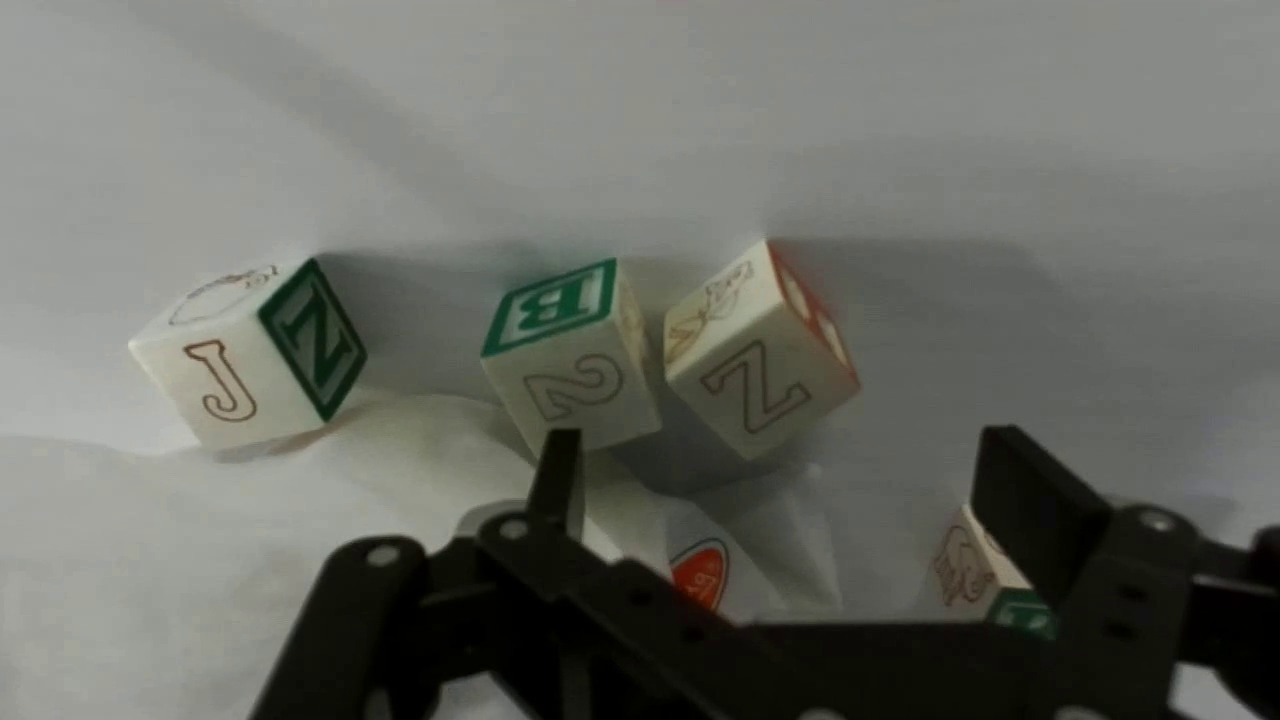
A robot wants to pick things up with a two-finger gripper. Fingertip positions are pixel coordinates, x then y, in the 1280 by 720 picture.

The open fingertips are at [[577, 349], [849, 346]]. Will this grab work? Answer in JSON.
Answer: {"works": false, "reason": "finger_hits_object"}

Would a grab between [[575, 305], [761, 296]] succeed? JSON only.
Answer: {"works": false, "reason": "too_narrow"}

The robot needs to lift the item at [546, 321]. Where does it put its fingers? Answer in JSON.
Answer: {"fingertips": [[475, 315], [866, 286]]}

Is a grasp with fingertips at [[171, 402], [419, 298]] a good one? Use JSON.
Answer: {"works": true}

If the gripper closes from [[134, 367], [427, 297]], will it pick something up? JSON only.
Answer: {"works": true}

